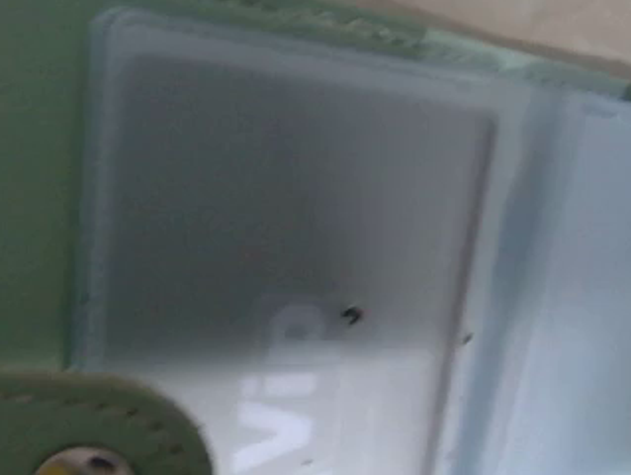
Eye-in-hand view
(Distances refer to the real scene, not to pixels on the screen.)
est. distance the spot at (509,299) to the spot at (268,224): 4.5 centimetres.
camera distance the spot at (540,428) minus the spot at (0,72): 4.6 centimetres.
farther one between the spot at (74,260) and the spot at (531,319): The spot at (531,319).
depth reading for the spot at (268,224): 10.6 centimetres.
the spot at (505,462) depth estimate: 13.3 centimetres.
